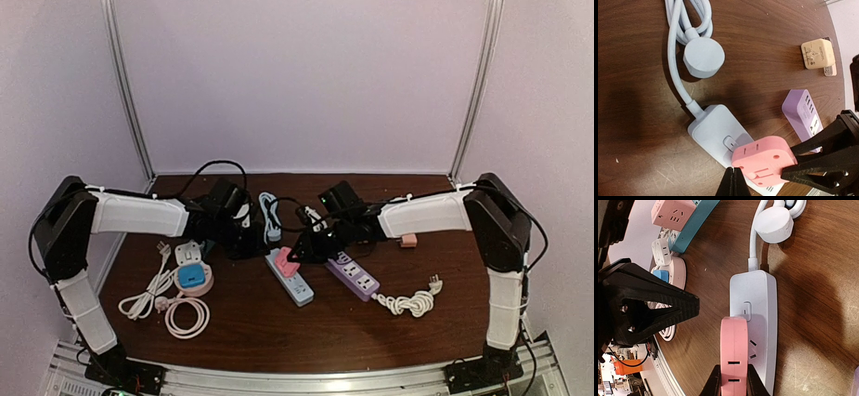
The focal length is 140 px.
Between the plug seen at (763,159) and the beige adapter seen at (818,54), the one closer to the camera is the plug.
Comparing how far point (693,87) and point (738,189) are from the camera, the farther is point (693,87).
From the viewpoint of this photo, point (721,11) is 156 mm away.
